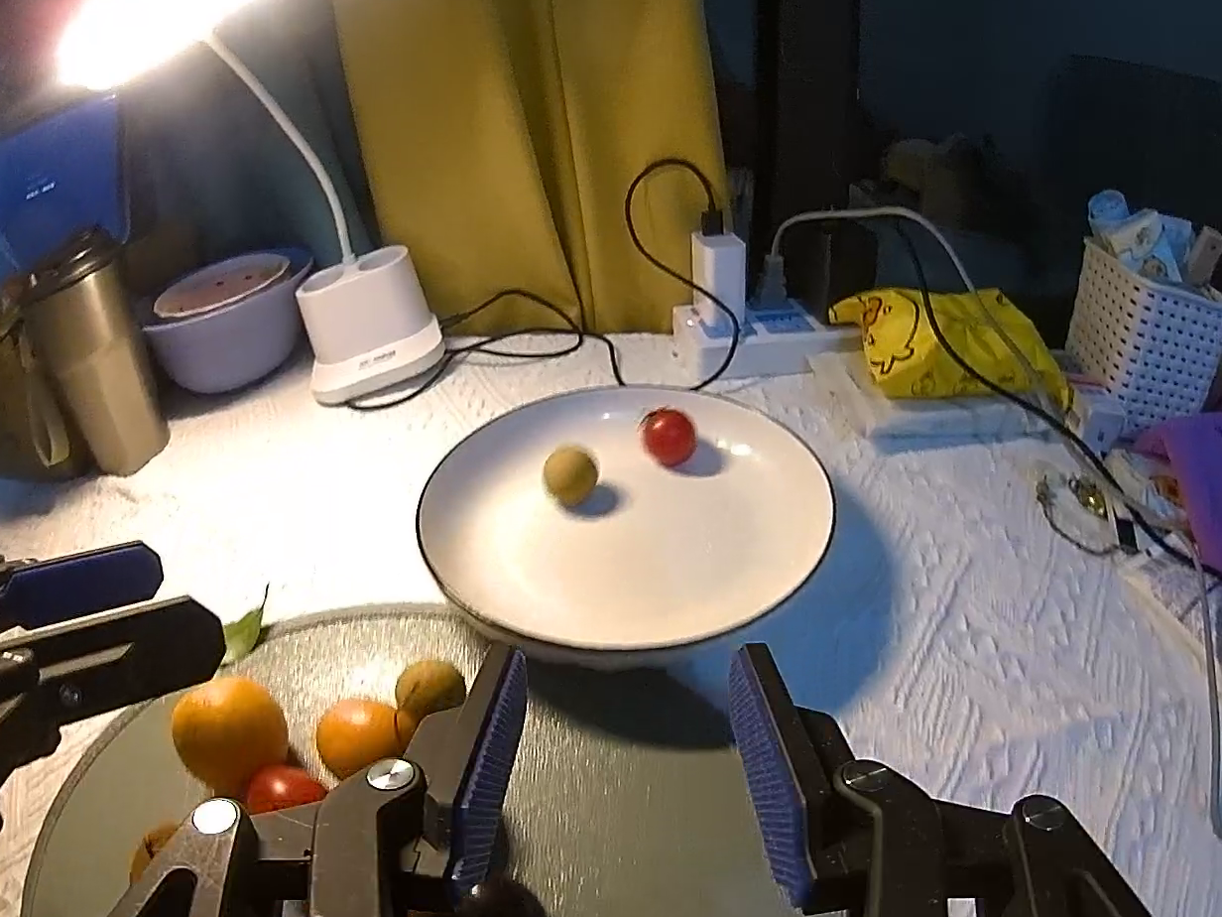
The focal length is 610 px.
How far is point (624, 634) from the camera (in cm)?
23.0
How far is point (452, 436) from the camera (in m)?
0.353
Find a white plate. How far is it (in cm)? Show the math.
Position in the image: (671, 560)
Endpoints: (422, 553), (831, 491)
Size in the image = sqrt((831 - 422)**2 + (553 - 491)**2) = 414 px
True size ~ 17.3 cm
Depth = focal length * true size / size in the image = 610 * 17.3 / 414 = 25.5 cm
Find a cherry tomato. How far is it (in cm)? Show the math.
Position in the image: (665, 430)
Endpoints: (648, 414), (690, 456)
Size in the image = sqrt((690 - 648)**2 + (456 - 414)**2) = 59 px
True size ~ 2.9 cm
Depth = focal length * true size / size in the image = 610 * 2.9 / 59 = 30.0 cm
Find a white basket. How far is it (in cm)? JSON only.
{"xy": [1144, 358], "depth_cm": 27.8}
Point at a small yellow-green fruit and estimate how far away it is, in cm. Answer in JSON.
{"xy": [571, 474], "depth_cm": 28.3}
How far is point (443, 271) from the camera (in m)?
0.433
